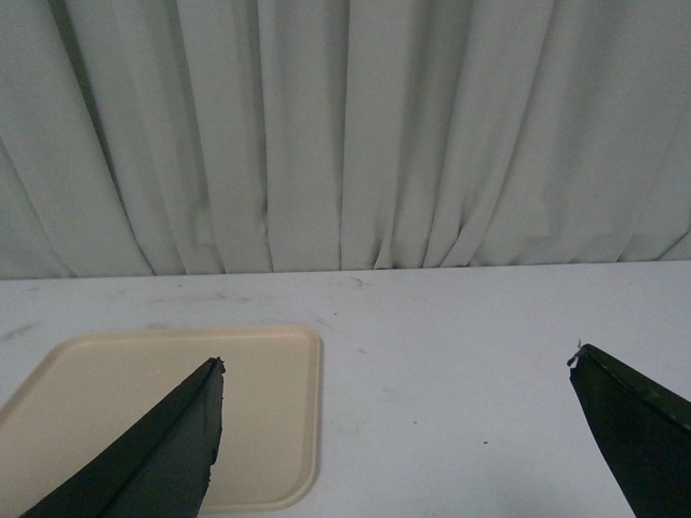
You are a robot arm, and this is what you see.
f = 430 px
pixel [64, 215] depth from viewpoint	560 millimeters
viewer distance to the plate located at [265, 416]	411 millimeters
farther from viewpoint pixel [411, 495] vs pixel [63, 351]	pixel [63, 351]
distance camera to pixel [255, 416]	411 millimeters
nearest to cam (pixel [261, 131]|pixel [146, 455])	pixel [146, 455]
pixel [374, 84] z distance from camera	464 millimeters
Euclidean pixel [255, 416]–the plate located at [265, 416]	9 millimeters
